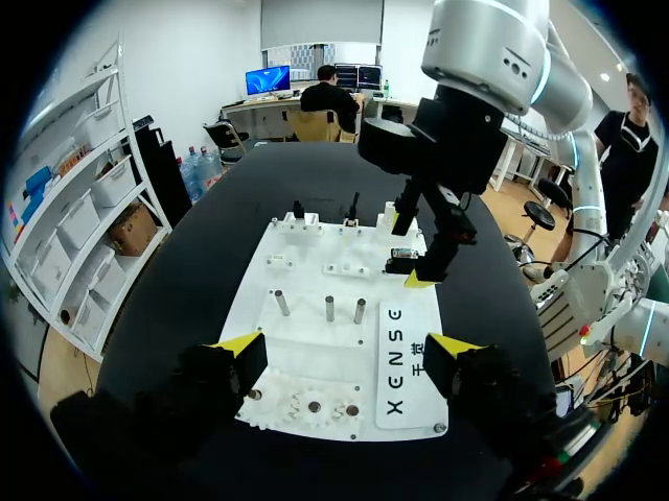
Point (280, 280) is 0 mm above the tabletop.
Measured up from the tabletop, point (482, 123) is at 214 mm.
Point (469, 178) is 167 mm above the tabletop.
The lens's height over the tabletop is 226 mm.
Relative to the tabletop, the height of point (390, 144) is 183 mm.
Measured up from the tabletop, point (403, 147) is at 182 mm.
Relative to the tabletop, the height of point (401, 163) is 170 mm.
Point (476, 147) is 194 mm above the tabletop.
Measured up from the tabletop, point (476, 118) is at 216 mm.
